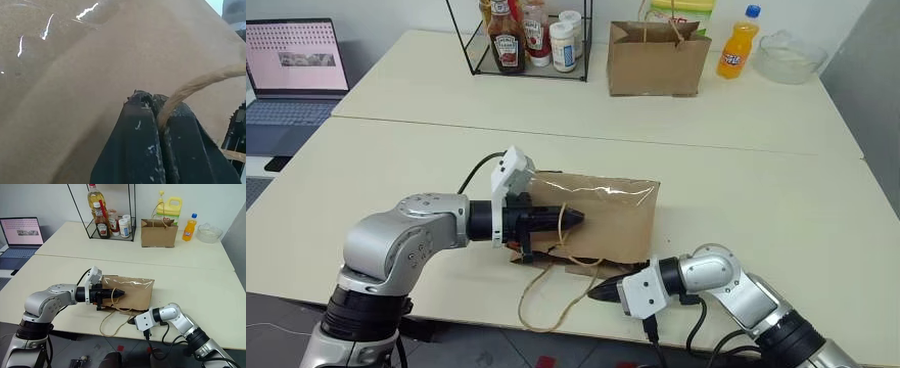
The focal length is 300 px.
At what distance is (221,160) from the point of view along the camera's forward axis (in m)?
0.067

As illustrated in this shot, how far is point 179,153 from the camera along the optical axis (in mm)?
66

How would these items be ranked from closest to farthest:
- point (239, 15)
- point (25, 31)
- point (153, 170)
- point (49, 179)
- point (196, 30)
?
1. point (153, 170)
2. point (49, 179)
3. point (25, 31)
4. point (196, 30)
5. point (239, 15)

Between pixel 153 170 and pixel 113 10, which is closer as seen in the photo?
pixel 153 170

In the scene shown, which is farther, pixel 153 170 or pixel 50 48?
pixel 50 48

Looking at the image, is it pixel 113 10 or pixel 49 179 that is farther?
pixel 113 10

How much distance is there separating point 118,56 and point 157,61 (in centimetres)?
1.7

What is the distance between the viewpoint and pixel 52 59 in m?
0.113

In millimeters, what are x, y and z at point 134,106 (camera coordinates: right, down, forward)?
(3, 4, 82)

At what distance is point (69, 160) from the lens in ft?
0.320

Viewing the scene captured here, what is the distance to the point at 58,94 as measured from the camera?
0.107 metres

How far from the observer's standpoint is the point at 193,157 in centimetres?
6.6

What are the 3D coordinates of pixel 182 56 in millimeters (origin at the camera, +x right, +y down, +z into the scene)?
(27, -16, 136)

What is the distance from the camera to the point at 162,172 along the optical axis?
63 mm

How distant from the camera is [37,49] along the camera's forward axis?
0.369ft

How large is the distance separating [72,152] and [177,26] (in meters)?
0.084

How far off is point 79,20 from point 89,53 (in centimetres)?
1.6

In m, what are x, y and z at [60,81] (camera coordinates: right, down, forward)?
(-0.022, -0.004, 0.110)

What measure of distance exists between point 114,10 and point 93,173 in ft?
0.282

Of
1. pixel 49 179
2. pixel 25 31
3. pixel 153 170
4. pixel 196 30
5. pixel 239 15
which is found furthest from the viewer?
pixel 239 15

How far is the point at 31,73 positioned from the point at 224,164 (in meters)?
0.071

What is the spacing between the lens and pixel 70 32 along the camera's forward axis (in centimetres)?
12.1

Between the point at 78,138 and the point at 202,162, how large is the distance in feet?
0.162
